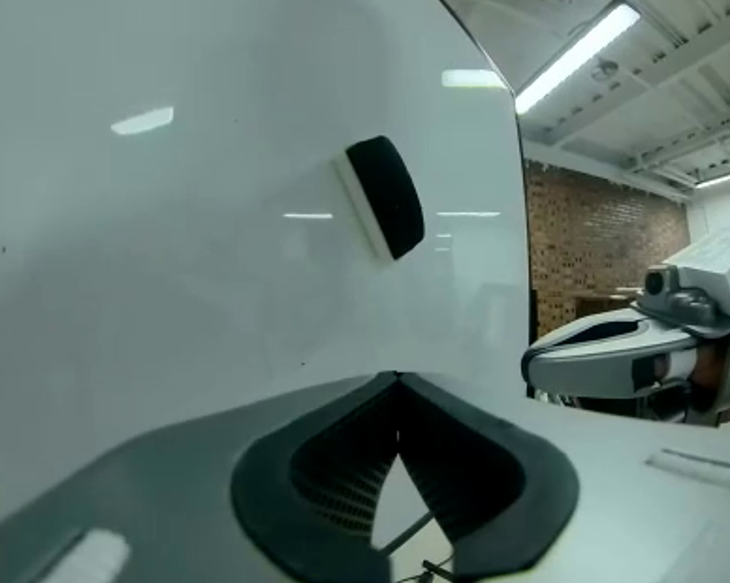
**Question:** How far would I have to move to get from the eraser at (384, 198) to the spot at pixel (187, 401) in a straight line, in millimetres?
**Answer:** 231 millimetres

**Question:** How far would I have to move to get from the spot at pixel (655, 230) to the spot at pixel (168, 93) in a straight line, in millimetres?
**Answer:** 4109 millimetres

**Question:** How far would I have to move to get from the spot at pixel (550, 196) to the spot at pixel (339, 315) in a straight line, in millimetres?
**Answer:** 2728 millimetres

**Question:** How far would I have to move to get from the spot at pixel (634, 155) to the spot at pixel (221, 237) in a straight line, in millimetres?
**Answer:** 3693 millimetres

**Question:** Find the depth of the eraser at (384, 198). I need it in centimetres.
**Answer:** 26.2 centimetres

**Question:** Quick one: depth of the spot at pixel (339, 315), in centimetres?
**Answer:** 25.8 centimetres

